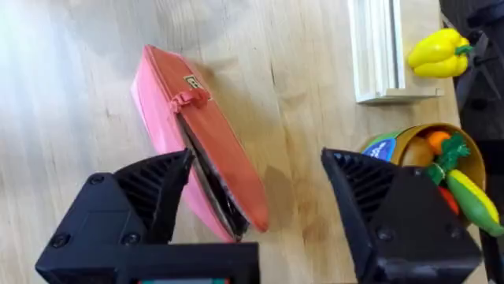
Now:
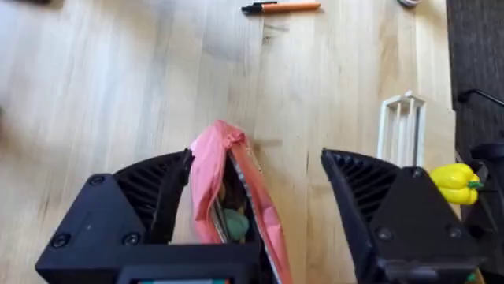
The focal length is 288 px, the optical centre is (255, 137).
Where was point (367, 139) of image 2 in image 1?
[337, 31]
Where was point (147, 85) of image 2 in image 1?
[55, 32]
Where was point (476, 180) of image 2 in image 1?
[465, 44]
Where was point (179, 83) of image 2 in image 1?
[93, 19]
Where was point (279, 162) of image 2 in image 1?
[239, 84]
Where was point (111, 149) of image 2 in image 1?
[40, 118]
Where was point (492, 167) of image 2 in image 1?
[491, 33]
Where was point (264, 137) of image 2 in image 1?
[216, 58]
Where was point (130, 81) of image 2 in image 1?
[32, 33]
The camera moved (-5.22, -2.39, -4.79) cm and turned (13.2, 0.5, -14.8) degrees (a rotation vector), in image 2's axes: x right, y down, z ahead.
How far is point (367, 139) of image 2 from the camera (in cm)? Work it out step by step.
Same point in image 1: (337, 31)
Lens distortion: small
With the camera's turn undone = (337, 31) rotated by (-13.2, -0.5, 14.8) degrees = (345, 124)
Parallax in x = 345 − 367 = -22 px
Pixels from centre = 345 − 255 = 90 px
Depth = (focal length × move right − pixels from centre × move ahead) ÷ parallax = (288 × (-5.22) − 90 × (-4.79)) ÷ (-22) = (-1503.36 − (-431.1)) ÷ (-22) = -1072.26 ÷ (-22) = 48.7 cm
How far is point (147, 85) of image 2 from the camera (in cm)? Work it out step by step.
Same point in image 1: (55, 32)
Lens distortion: small
With the camera's turn undone = (55, 32) rotated by (-13.2, -0.5, 14.8) degrees = (89, 58)
Parallax in x = 89 − 147 = -58 px
Pixels from centre = 89 − 255 = -166 px
Depth = (focal length × move right − pixels from centre × move ahead) ÷ parallax = (288 × (-5.22) − (-166) × (-4.79)) ÷ (-58) = (-1503.36 − 795.14) ÷ (-58) = -2298.5 ÷ (-58) = 39.6 cm
